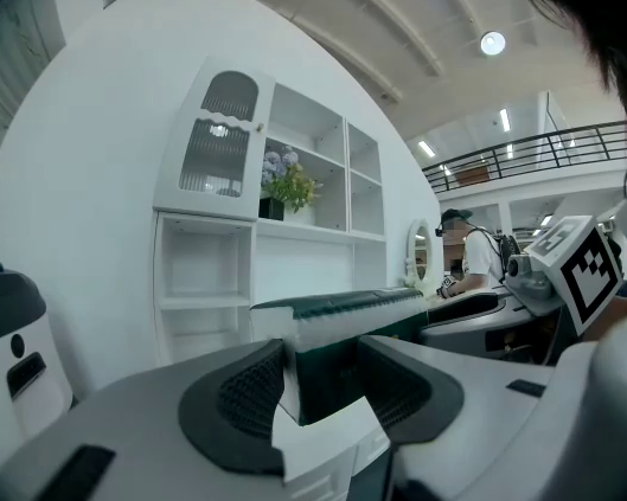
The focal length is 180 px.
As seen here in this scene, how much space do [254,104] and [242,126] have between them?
0.392 feet

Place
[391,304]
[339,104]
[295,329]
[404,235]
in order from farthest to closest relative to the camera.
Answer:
[404,235]
[339,104]
[391,304]
[295,329]

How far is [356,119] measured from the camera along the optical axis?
1.306 meters

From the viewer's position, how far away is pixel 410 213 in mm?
1650

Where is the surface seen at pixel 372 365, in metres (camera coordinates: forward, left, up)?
(0.079, -0.030, -0.059)

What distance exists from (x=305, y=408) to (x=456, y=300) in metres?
0.203

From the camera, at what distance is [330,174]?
835mm

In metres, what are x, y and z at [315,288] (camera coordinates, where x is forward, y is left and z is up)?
(0.936, -0.012, -0.202)

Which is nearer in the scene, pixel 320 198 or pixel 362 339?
pixel 362 339

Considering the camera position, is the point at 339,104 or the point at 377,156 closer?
the point at 377,156

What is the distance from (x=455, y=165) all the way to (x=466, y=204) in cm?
140.1

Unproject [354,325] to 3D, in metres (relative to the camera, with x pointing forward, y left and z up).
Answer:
(0.096, -0.024, -0.042)

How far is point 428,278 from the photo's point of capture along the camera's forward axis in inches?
66.06

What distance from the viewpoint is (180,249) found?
59.3cm

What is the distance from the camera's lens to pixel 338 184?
808 mm

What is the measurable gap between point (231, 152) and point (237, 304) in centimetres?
47.1

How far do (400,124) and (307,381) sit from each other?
6.205 m

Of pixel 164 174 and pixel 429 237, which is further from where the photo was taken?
pixel 429 237

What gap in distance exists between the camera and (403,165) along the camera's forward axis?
5.576 feet

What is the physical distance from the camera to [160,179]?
1.239 feet

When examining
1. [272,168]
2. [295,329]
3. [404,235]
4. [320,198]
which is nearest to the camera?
[295,329]

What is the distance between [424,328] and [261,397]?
0.127 meters

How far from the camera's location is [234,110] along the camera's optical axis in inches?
19.44
